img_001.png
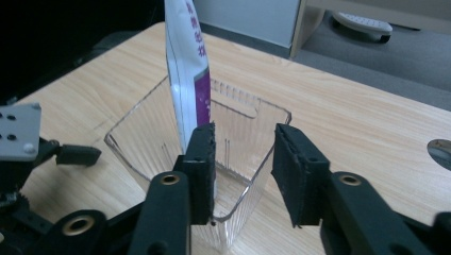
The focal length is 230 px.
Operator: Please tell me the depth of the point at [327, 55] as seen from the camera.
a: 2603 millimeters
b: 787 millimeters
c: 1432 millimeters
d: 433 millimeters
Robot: c: 1432 millimeters
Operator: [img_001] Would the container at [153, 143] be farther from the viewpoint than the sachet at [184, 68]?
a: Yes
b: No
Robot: a: Yes
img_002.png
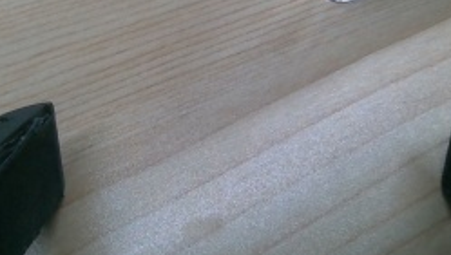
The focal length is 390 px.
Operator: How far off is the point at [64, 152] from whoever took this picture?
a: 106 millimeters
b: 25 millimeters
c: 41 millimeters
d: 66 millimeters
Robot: a: 106 millimeters
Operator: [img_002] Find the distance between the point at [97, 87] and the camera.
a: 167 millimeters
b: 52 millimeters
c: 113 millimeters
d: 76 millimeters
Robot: c: 113 millimeters
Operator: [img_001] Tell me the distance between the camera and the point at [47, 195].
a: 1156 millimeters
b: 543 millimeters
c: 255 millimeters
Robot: c: 255 millimeters
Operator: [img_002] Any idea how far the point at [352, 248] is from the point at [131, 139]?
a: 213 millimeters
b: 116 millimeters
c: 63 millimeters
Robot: c: 63 millimeters
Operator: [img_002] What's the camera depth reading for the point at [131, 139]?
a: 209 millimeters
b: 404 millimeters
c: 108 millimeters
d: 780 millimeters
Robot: c: 108 millimeters
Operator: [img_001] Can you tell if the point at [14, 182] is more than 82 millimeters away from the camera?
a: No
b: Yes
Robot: b: Yes
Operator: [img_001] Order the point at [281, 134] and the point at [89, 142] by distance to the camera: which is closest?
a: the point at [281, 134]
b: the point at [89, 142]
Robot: a: the point at [281, 134]
